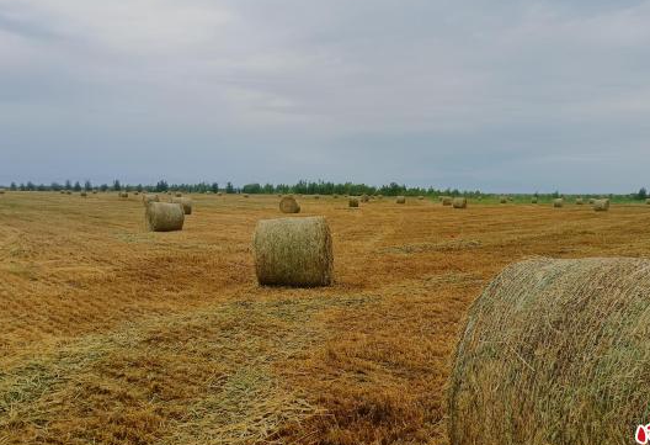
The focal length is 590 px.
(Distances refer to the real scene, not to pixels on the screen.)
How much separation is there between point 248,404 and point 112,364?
7.60 feet

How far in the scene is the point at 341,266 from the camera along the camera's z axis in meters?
16.4

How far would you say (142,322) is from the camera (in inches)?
396

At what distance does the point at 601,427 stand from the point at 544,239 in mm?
20029

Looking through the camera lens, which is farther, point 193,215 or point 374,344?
point 193,215

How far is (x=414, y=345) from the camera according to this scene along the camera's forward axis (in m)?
8.33

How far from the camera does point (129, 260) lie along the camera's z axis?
17278 mm

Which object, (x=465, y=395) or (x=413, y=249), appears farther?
(x=413, y=249)

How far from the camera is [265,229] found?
13879 millimetres

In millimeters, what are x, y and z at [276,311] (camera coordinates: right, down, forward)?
(-895, 1650, 11086)

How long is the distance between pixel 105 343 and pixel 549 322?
6.77 metres

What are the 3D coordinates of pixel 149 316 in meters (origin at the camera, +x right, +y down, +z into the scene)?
(-3.04, 1.63, 10.51)

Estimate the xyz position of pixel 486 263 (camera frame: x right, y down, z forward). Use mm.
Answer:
(4569, 1150, 16353)

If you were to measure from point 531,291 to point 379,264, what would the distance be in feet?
40.1

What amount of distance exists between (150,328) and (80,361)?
171 centimetres

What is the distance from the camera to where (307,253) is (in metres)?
13.5

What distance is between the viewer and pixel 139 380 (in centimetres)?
730

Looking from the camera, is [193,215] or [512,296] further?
[193,215]

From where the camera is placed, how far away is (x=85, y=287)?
1312cm

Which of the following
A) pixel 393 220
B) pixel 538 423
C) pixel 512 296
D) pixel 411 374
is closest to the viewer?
pixel 538 423

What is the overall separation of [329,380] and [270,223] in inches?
290

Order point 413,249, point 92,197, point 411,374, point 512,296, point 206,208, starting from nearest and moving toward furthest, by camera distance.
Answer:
1. point 512,296
2. point 411,374
3. point 413,249
4. point 206,208
5. point 92,197

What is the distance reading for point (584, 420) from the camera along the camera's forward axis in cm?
358
